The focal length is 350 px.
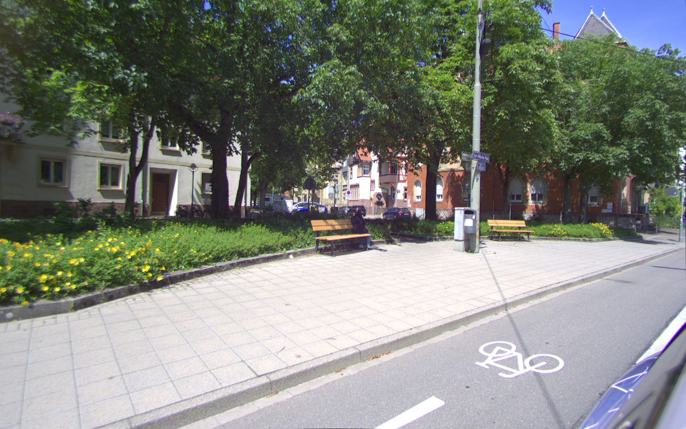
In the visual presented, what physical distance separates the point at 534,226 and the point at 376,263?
470 inches

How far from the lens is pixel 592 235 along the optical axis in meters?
16.6

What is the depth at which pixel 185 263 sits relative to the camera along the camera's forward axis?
5987mm

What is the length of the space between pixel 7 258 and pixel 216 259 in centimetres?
303

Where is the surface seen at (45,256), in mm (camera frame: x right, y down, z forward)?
(-3628, 545, 4388)

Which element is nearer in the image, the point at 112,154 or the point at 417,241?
the point at 417,241

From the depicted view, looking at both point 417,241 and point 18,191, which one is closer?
point 417,241

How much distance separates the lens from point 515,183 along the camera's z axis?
3583 centimetres

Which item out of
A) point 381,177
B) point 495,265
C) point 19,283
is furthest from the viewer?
point 381,177

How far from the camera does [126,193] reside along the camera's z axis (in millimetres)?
20726

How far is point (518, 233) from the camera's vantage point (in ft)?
52.1

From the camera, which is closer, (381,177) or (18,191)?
(18,191)

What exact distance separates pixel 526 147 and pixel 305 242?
50.3 feet

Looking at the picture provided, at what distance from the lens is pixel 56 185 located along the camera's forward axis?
20865mm

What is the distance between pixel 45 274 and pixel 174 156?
23862 mm

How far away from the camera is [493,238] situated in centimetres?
1494

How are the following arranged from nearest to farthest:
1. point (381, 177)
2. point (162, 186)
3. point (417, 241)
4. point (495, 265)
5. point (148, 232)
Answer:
point (148, 232), point (495, 265), point (417, 241), point (162, 186), point (381, 177)

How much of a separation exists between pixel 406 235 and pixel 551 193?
27.2m

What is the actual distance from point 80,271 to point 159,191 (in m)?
24.0

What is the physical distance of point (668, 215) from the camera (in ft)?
106

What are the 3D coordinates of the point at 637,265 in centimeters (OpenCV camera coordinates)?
(873, 155, 1035)

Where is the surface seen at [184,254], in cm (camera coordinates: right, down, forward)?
(-262, 71, 605)

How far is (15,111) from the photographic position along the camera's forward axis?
19.3 meters
